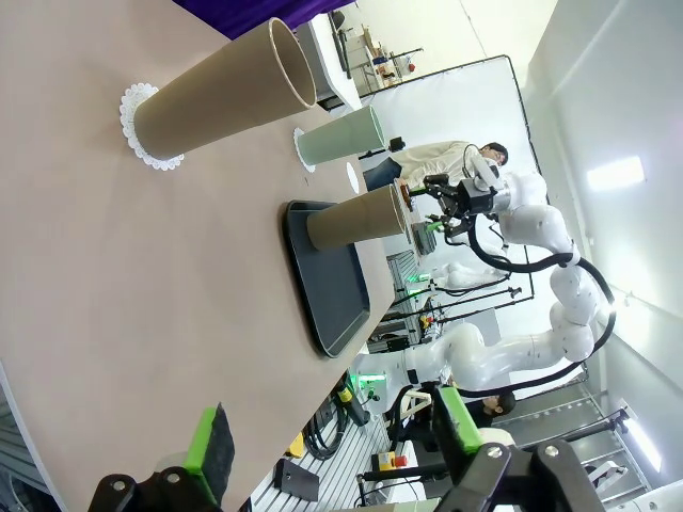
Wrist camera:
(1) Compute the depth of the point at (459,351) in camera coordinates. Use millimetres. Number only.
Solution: 1014
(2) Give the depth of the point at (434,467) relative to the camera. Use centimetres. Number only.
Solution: 71.7
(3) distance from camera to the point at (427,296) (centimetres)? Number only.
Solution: 280.1
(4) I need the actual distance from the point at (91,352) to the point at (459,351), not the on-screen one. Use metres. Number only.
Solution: 0.959
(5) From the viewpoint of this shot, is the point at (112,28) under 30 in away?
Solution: yep
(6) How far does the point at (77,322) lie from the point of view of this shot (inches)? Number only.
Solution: 8.5
